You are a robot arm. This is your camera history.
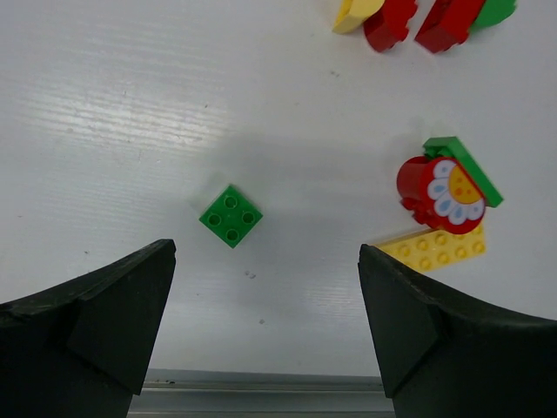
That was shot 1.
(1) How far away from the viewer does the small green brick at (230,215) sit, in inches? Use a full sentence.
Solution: The small green brick at (230,215) sits 9.1 inches from the camera.
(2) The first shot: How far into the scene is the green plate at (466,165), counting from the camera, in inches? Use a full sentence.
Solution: From the lens, the green plate at (466,165) is about 9.5 inches away.
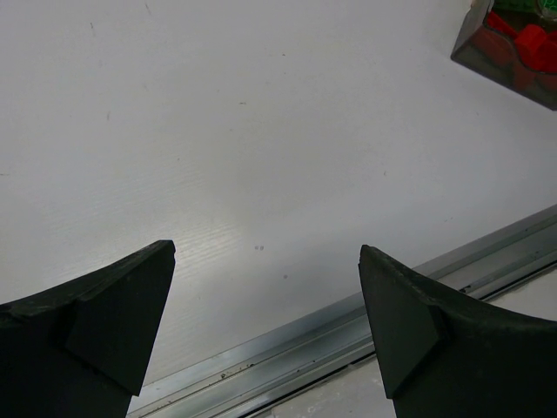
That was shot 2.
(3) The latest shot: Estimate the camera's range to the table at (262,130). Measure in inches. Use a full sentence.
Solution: The distance between the camera and the table at (262,130) comes out to 14.9 inches.
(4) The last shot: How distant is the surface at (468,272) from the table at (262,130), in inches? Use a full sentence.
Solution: The distance separating the table at (262,130) and the surface at (468,272) is roughly 11.2 inches.
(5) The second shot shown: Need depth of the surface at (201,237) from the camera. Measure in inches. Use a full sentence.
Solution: The scene depth at the surface at (201,237) is 13.9 inches.
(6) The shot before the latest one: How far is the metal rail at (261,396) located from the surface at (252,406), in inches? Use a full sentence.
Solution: The 3D distance between the metal rail at (261,396) and the surface at (252,406) comes to 0.5 inches.
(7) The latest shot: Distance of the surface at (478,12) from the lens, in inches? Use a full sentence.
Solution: Measured from the camera, the surface at (478,12) is 15.2 inches away.
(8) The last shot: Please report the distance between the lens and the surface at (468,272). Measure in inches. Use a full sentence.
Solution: The image puts the surface at (468,272) at a depth of 15.4 inches.
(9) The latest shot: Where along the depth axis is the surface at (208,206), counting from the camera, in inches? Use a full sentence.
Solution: Looking through the camera, the surface at (208,206) is about 14.1 inches away.
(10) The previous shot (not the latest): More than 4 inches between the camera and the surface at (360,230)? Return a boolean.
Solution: True
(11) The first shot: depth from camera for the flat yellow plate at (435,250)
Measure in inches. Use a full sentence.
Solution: The distance between the camera and the flat yellow plate at (435,250) comes out to 10.7 inches.
